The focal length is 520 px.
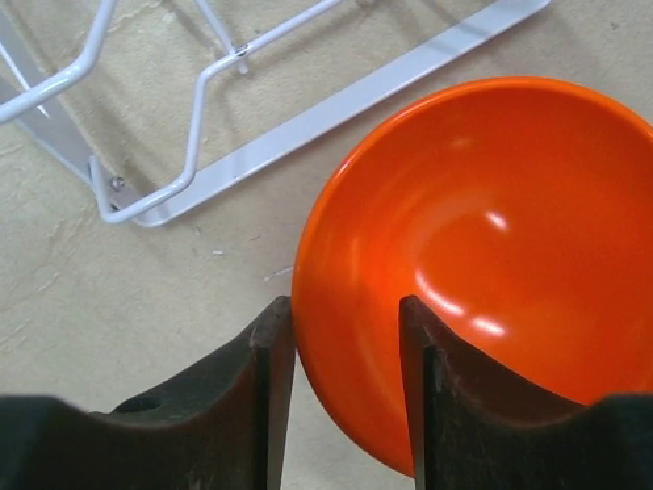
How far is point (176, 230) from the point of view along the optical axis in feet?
0.603

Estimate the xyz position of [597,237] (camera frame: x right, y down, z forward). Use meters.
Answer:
(0.079, -0.002, 0.147)

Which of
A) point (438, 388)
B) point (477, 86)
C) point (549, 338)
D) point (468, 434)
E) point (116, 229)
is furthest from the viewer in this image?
point (116, 229)

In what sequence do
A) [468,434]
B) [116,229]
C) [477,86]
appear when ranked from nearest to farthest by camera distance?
1. [468,434]
2. [477,86]
3. [116,229]

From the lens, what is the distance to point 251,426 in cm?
8.6

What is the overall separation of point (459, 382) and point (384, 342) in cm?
7.6

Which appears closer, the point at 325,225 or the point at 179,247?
the point at 325,225

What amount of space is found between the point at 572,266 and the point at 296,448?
0.122 meters

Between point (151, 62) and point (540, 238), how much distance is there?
138 mm

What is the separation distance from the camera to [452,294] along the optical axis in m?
0.166

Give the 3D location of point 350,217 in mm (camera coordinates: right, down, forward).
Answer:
(7, -8, 142)

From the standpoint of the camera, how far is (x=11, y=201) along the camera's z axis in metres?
0.181

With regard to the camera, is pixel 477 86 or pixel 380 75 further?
pixel 380 75

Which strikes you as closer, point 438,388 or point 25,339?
point 438,388

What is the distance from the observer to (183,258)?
18.5cm

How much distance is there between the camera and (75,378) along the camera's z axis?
0.633 ft

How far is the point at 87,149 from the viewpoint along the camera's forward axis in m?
0.173

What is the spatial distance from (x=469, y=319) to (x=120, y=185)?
0.121 meters

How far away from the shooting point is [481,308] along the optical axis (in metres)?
0.165

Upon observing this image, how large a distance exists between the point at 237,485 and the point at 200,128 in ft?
0.419

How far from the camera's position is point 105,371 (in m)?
0.193

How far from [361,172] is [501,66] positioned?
7.8cm

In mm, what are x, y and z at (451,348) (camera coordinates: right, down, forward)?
(25, 20, 100)
